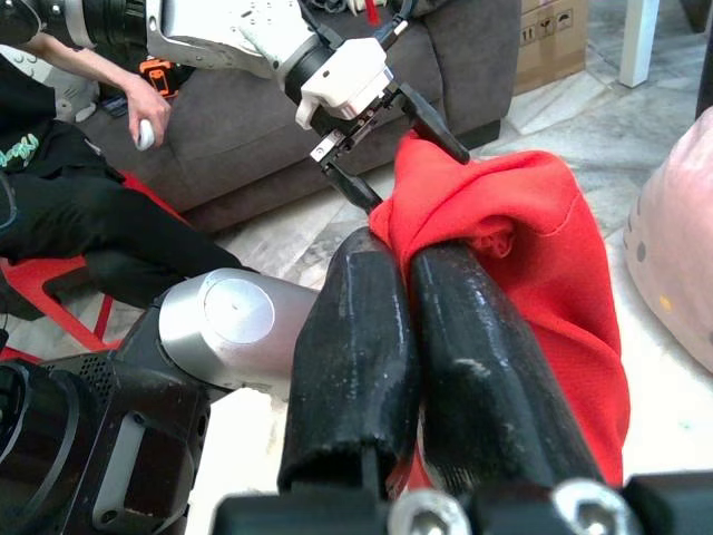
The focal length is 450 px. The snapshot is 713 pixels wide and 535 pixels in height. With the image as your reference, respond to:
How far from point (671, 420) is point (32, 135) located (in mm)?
1299

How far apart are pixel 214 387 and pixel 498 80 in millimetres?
1030

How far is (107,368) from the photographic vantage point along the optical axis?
252 mm

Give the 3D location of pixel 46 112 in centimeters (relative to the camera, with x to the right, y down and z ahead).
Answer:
(-66.9, -31.3, 97.3)

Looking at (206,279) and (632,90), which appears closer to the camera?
(206,279)

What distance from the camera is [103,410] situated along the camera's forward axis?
23.5 centimetres

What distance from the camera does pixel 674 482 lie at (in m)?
0.055

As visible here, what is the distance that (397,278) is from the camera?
0.066m

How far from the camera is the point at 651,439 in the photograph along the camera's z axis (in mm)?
702

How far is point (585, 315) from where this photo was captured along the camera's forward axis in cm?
10.2

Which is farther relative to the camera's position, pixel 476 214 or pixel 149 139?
pixel 149 139

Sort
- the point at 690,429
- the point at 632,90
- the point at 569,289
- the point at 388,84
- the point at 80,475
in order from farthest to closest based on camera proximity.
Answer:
the point at 632,90 > the point at 690,429 > the point at 388,84 > the point at 80,475 > the point at 569,289

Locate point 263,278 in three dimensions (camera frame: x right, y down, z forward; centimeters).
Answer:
(-7.0, 1.6, 34.0)

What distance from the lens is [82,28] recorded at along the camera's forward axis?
12.51 inches

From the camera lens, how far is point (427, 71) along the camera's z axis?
3.362 feet

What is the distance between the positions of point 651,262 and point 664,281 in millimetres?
39

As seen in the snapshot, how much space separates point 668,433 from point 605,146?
2.214 feet

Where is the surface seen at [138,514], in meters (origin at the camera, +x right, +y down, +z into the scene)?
(-0.109, 0.129, 0.224)

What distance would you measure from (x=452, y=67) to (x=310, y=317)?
3.613ft

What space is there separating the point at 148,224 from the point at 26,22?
25.30 inches

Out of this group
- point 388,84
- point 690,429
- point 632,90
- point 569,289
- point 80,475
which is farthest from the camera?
point 632,90

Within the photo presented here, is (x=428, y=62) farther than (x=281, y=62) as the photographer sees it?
Yes

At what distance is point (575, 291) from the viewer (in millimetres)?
96
